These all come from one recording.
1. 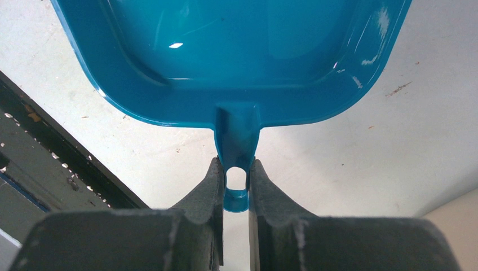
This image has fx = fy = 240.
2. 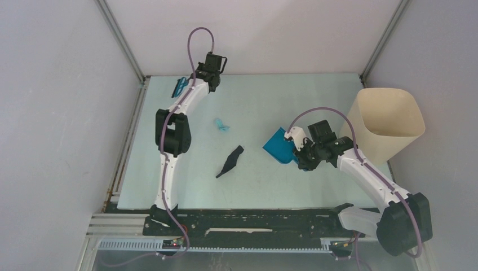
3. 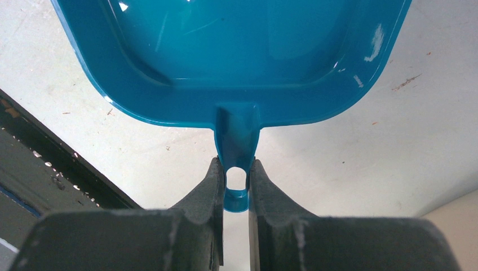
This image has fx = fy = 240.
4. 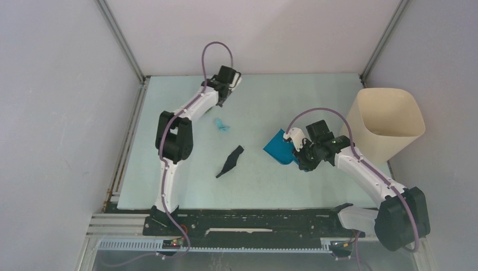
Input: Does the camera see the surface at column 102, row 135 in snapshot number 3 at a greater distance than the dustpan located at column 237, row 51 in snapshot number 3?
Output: yep
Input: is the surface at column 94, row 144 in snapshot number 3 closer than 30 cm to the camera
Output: yep
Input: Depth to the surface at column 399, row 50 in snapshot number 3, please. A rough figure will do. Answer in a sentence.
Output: It's 19 cm away.
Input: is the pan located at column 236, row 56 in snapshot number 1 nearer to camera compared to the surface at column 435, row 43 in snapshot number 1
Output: yep
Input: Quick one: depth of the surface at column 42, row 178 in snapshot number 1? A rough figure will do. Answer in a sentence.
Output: The depth is 25 cm.
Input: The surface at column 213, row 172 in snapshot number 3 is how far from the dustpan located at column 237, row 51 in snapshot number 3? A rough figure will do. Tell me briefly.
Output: 6 cm
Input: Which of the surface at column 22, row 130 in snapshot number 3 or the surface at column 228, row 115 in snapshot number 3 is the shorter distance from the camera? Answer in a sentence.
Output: That's the surface at column 228, row 115 in snapshot number 3.
